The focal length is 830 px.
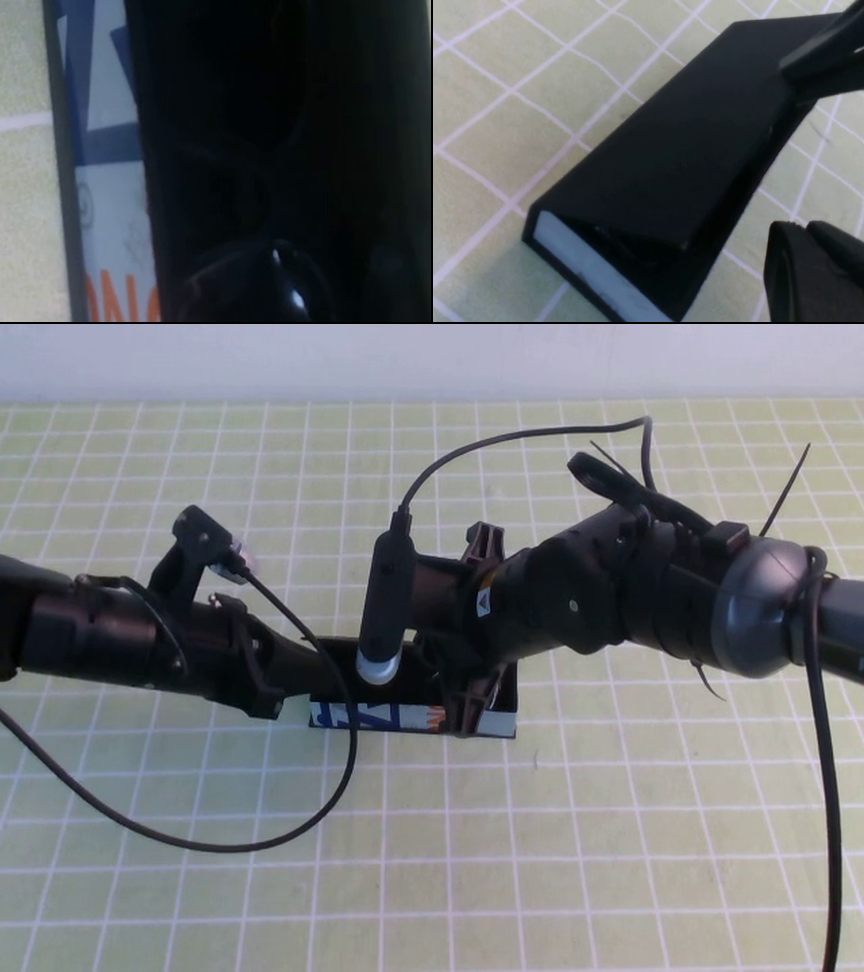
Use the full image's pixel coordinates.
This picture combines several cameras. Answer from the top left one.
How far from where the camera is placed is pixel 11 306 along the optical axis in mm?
172

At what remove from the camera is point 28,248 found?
0.573 ft

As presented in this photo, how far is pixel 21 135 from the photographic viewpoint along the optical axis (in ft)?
0.573

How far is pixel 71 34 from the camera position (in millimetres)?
164

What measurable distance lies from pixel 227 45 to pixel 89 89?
0.030 metres

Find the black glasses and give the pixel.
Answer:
[229,90]

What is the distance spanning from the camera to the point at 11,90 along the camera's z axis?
17.4cm

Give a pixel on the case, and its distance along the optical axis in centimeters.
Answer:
(86, 188), 16.0 centimeters

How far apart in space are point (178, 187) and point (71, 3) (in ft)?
0.142

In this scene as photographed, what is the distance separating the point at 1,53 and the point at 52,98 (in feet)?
0.048

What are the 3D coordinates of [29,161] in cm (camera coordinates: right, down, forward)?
(-4.0, 0.0, 17.6)

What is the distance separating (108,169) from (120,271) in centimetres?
1.8

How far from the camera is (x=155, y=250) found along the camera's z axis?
14.0cm

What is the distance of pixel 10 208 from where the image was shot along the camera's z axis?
17.3 centimetres

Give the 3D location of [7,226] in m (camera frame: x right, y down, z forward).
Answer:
(-0.044, 0.014, 0.172)

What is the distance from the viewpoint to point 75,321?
0.585 ft
